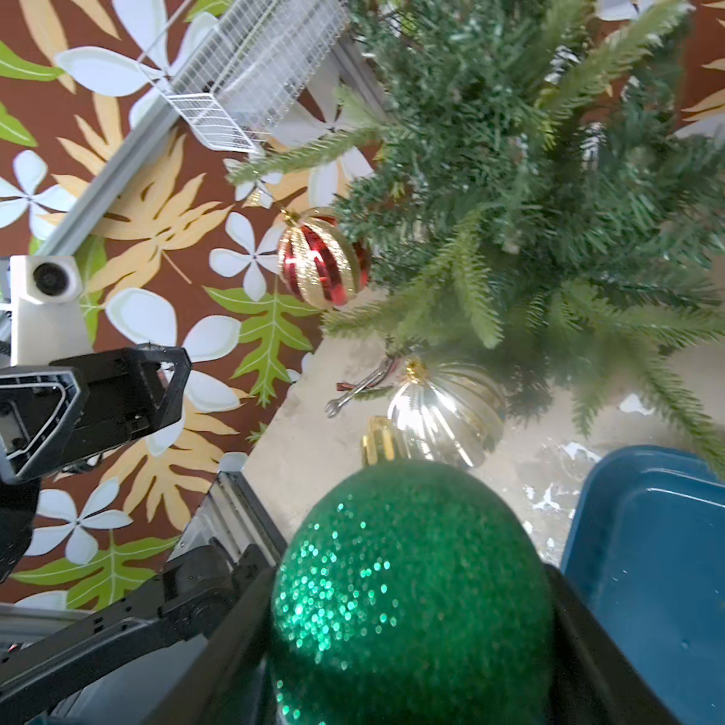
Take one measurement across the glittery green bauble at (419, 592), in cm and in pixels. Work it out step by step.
Actual size ≈ 5.1 cm
Edge pixels: (273, 594), (549, 591)
Apparent size = √((549 - 273)² + (594 - 591)²) = 276 px
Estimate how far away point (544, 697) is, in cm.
7.1
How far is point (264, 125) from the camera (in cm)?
53.9
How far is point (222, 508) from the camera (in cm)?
74.7
